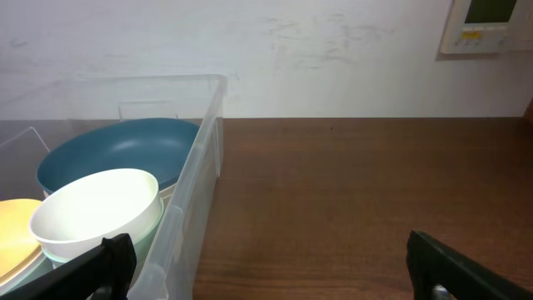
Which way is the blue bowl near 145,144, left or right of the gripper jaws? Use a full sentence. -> With respect to the fingers, the blue bowl near 145,144 is located on the left.
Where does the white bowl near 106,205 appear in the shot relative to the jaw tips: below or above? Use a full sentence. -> In the shot, the white bowl near 106,205 is above the jaw tips.
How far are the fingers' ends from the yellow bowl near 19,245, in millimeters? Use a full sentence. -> The distance separating the yellow bowl near 19,245 from the fingertips is 249 millimeters.
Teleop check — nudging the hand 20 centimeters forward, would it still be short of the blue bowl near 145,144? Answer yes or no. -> Yes.
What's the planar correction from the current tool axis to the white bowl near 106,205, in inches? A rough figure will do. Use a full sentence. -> The gripper should go 5 inches to the left and 2 inches down.
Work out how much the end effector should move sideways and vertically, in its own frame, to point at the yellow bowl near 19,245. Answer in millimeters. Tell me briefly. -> It's 207 millimeters to the left and 97 millimeters down.
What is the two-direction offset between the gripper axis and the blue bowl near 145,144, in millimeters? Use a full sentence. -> The gripper should go 192 millimeters to the left and 101 millimeters down.
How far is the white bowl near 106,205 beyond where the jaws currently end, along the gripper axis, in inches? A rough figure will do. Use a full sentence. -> Along the tool axis, the white bowl near 106,205 sits beyond the tool tip by 4 inches.
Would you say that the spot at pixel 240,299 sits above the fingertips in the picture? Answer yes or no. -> No.
